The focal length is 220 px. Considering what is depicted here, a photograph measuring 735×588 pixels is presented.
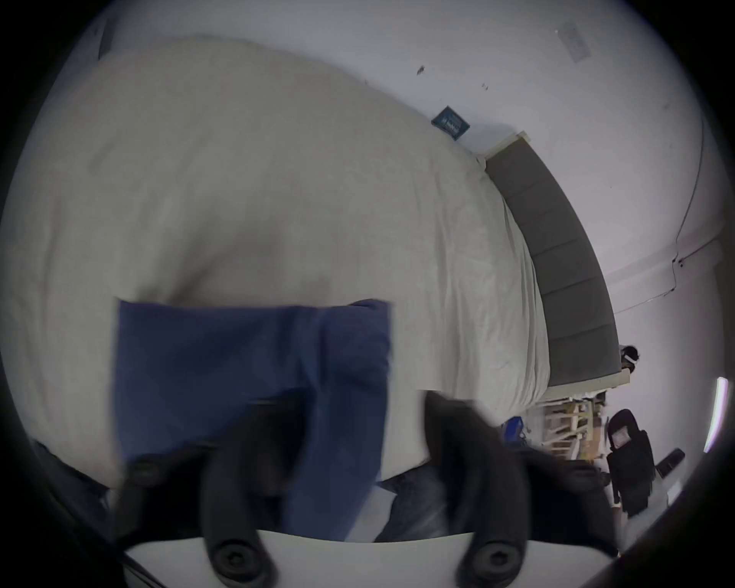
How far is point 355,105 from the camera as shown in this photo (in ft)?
1.392

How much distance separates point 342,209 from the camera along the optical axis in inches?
11.08

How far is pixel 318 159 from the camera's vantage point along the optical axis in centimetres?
28.5

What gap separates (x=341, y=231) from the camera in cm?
27.0

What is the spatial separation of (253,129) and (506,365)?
0.674 m

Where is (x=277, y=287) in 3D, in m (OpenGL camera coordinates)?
(-0.090, 0.007, -0.205)

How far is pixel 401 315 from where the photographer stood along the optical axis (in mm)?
288

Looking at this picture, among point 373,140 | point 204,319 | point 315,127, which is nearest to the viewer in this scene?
point 204,319

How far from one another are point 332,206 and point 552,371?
2.651ft

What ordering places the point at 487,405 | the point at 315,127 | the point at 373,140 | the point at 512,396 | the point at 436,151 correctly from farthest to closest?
the point at 436,151 → the point at 512,396 → the point at 373,140 → the point at 487,405 → the point at 315,127

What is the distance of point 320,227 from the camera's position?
0.253 m

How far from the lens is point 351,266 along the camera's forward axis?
26.4 cm

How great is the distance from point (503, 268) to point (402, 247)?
399 mm

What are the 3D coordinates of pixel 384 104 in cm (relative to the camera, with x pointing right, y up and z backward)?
(5.7, 63.9, -54.5)

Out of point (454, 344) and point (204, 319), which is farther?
point (454, 344)

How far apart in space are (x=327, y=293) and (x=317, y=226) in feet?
0.280

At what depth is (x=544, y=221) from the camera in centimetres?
63.5

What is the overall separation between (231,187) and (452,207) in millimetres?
462

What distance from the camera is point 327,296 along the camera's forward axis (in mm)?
235

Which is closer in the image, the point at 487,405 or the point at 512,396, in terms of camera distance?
the point at 487,405

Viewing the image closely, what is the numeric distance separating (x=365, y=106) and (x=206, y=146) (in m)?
0.466

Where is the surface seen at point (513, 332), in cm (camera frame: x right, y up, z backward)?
(38.3, -9.9, -48.5)

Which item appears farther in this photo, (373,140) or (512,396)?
(512,396)
